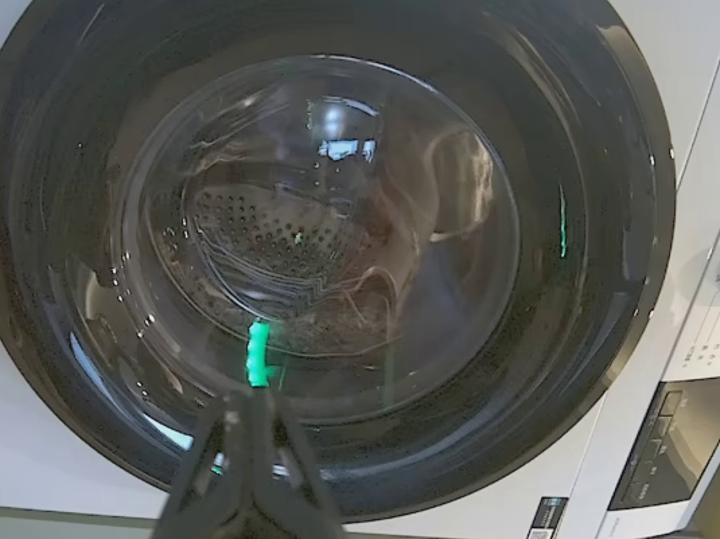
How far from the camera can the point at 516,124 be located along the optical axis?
1.391 feet

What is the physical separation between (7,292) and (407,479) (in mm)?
352

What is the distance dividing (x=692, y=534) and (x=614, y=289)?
1.143 ft

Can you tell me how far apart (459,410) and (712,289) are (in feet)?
0.637

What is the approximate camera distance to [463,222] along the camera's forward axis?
484 millimetres

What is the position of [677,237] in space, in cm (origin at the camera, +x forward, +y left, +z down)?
(46.8, -20.7, -2.0)

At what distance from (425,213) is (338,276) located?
0.083m

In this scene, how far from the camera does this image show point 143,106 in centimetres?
43.2

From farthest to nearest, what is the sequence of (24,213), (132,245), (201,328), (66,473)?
(66,473)
(201,328)
(132,245)
(24,213)

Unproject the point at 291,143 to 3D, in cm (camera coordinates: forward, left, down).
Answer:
(46.6, 4.9, -8.8)

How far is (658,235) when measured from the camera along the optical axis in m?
0.432

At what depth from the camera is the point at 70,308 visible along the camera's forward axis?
47.3 centimetres

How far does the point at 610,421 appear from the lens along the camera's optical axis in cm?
55.5

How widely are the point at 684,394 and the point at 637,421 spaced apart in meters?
0.041

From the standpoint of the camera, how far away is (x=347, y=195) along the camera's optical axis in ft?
1.590

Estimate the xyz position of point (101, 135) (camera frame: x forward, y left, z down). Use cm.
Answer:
(43.0, 17.2, -9.1)

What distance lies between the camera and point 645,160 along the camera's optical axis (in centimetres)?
40.8

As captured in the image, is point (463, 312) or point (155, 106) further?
point (463, 312)

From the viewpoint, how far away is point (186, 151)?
1.523ft

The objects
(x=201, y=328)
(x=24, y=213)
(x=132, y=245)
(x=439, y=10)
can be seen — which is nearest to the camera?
(x=439, y=10)

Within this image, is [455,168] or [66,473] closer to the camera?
[455,168]

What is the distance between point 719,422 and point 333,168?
37.1cm
